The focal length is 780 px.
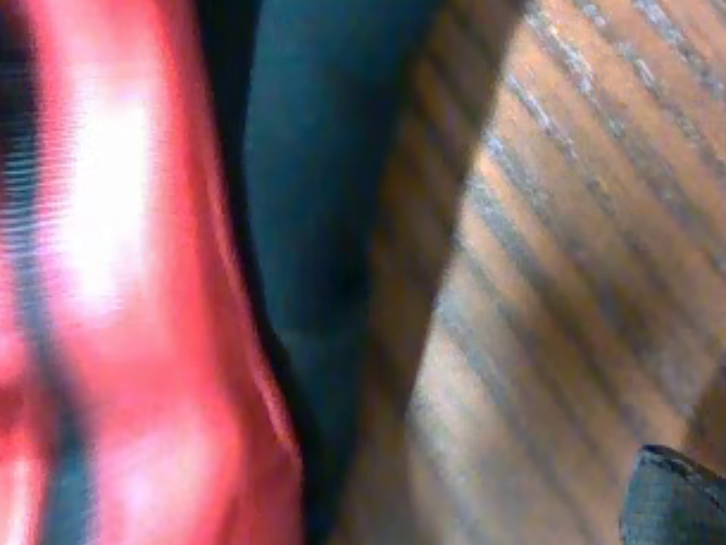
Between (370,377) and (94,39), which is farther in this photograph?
(370,377)

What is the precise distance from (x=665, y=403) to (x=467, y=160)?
43mm

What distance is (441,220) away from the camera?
0.12 meters

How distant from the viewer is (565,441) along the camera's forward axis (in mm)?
118

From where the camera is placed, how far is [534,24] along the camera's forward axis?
0.11 metres

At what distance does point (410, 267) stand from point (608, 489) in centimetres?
4.1

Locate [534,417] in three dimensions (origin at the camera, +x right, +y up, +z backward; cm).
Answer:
(2.4, -2.1, -11.9)

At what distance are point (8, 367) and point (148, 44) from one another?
52 mm

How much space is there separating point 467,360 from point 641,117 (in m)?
0.04

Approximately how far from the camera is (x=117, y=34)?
100 millimetres

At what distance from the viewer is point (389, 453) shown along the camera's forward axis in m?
0.12

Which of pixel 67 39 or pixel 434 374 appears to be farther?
pixel 434 374

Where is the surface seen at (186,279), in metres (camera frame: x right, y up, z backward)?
(-0.025, -0.001, -0.107)

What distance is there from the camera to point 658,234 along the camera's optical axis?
11.1cm

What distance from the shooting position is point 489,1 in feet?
0.36

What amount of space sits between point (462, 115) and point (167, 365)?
5.6cm

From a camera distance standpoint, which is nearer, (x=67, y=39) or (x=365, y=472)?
(x=67, y=39)

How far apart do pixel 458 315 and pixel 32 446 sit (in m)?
0.07

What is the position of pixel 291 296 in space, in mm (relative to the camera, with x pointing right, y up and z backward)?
(-11, -3, -114)

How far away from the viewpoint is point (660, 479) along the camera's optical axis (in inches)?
3.79

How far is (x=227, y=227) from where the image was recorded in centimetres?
11.0
